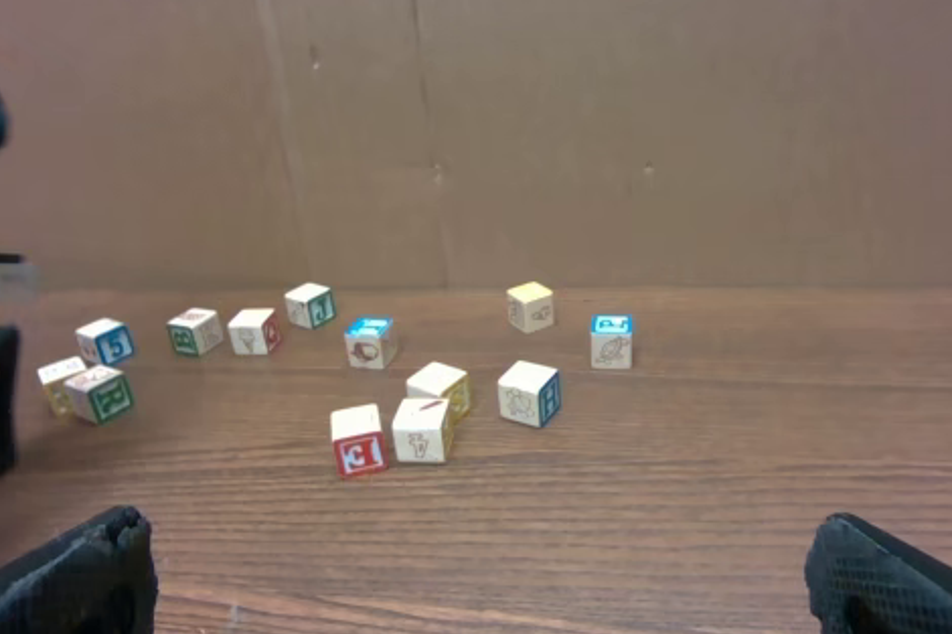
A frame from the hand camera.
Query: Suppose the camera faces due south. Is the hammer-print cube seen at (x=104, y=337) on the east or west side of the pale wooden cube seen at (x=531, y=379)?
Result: east
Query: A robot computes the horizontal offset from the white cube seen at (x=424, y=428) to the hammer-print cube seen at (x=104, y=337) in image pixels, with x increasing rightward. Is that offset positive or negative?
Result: negative
